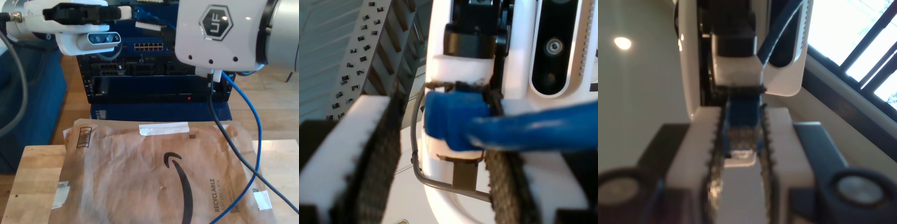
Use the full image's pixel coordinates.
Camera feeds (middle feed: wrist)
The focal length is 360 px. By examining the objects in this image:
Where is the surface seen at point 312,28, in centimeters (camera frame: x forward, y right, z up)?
(432.2, -163.9, 100.7)

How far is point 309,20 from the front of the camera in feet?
13.99

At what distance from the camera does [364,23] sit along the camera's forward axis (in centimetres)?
432.9

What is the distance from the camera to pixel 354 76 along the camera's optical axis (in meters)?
4.58

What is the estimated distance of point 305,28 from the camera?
14.157ft

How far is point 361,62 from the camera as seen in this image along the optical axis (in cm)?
451.6

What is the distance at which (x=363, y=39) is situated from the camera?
174.27 inches

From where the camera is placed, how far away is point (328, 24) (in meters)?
4.31

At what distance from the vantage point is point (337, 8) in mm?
4208

